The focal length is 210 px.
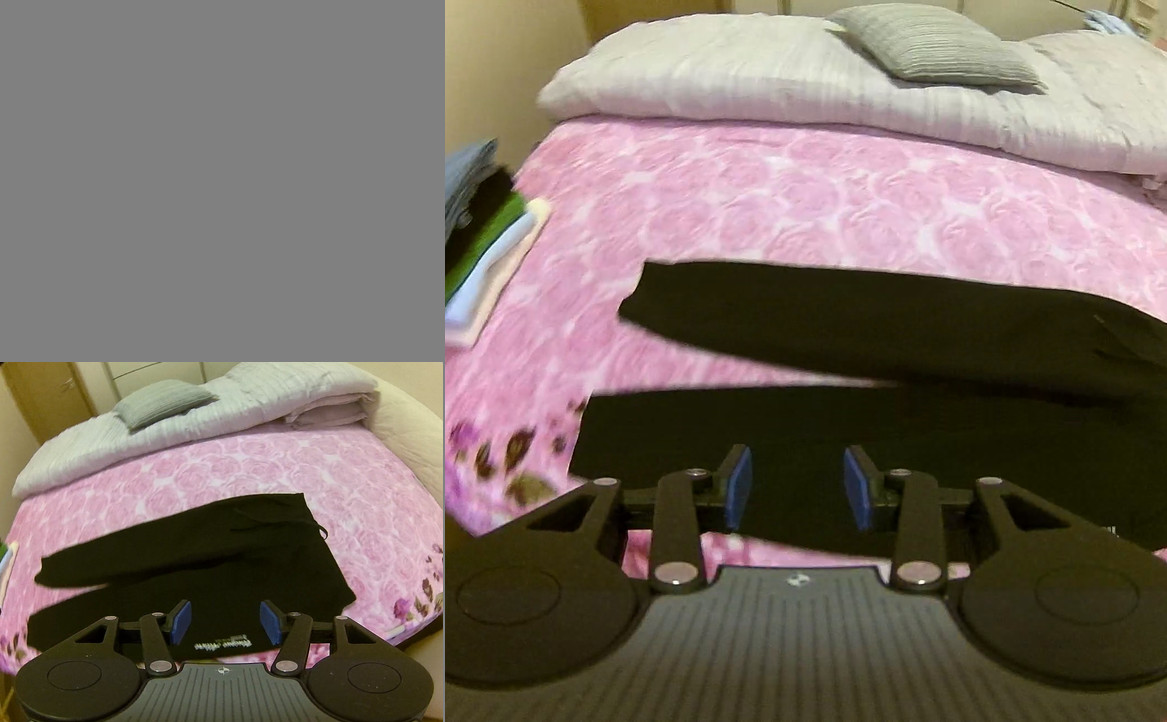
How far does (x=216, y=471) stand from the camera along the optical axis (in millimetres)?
700

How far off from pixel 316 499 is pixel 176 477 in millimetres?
465

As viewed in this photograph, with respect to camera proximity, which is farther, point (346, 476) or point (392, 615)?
point (346, 476)

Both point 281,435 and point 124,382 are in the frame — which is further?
point 124,382

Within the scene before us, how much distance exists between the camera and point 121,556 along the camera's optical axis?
0.540m

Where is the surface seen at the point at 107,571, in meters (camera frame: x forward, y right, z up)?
(0.523, -0.312, -0.078)

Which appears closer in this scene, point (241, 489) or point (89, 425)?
point (241, 489)

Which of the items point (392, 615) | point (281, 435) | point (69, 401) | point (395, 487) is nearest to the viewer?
point (392, 615)

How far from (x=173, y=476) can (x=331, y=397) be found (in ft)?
2.558

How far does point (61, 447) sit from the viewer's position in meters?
0.947

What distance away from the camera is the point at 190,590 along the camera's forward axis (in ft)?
1.491

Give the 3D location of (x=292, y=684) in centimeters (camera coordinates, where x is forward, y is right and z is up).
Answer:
(4.7, 2.0, -3.9)

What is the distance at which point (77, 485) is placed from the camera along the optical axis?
85.4 centimetres

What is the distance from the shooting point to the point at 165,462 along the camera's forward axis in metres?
0.786

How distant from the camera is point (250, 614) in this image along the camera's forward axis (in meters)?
0.403

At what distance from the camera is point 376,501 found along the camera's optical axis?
52.6 centimetres

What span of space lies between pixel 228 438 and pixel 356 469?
0.504 metres

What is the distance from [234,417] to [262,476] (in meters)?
0.305

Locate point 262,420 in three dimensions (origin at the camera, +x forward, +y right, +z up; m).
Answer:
(0.757, 0.161, 0.493)

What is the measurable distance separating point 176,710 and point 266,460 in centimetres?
74.2

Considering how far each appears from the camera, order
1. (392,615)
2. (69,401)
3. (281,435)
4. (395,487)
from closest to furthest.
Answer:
(392,615), (395,487), (281,435), (69,401)

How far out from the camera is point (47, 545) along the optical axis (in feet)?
2.164

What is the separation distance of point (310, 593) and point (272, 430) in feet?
2.264
